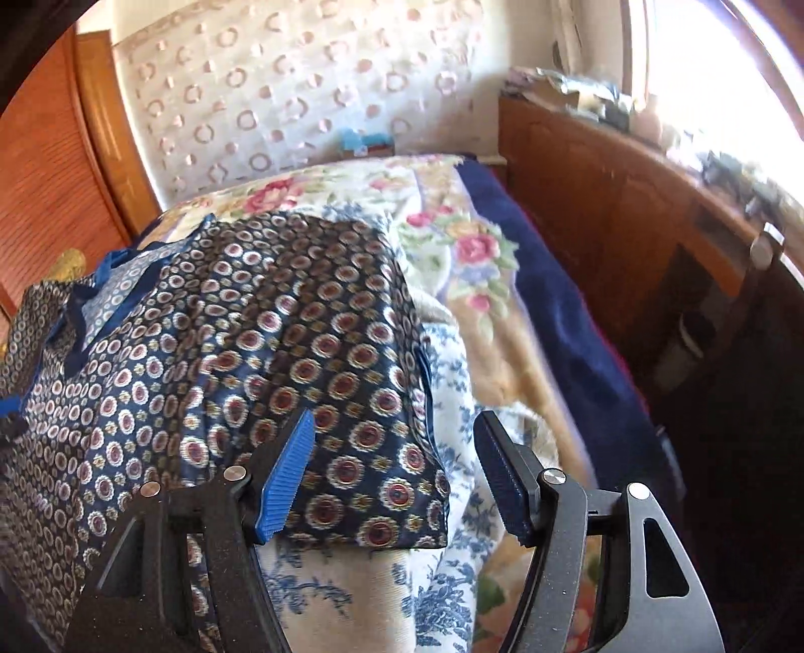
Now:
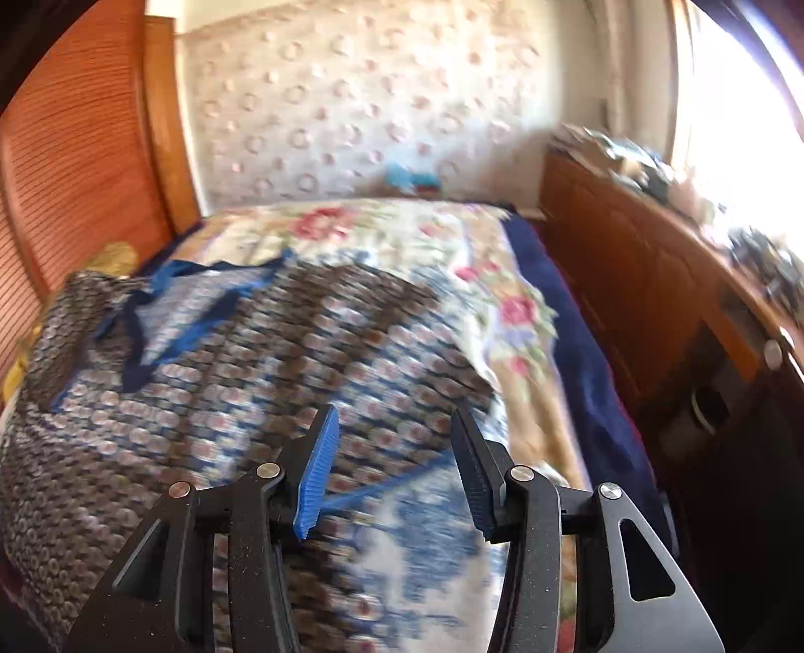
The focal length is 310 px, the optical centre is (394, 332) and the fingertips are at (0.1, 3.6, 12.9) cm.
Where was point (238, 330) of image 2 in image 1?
[154, 295]
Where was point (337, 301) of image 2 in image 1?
[240, 247]
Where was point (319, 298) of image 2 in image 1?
[224, 248]
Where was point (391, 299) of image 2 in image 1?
[290, 235]
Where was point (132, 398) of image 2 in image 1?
[72, 381]
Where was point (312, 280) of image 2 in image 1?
[223, 235]
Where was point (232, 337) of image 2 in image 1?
[147, 302]
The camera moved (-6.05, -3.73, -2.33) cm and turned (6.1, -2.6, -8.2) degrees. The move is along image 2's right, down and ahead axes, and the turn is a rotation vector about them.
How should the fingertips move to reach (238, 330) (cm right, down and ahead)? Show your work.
Match in image 1: (154, 295)
Lens distortion: too large to triangulate
Depth by eye ≈ 24.7 cm
Right of the camera ≈ -13.6 cm
Down from the camera ≈ -0.1 cm
Offset = (right, down, depth) - fingertips = (-13.6, -0.1, 24.7) - (0.1, 3.6, 12.9) = (-13.7, -3.7, 11.8) cm
Between the fingers? no
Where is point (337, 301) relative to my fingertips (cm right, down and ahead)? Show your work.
Match in image 1: (240, 247)
Lens distortion: too large to triangulate
Depth by eye ≈ 26.6 cm
Right of the camera = (x - centre x) * depth / focal length = (337 - 394) * 26.6 / 310 = -4.9 cm
Down from the camera = (y - centre y) * depth / focal length = (301 - 332) * 26.6 / 310 = -2.7 cm
Offset = (right, down, depth) - fingertips = (-4.9, -2.7, 26.6) - (0.1, 3.6, 12.9) = (-5.0, -6.3, 13.7) cm
Between the fingers? no
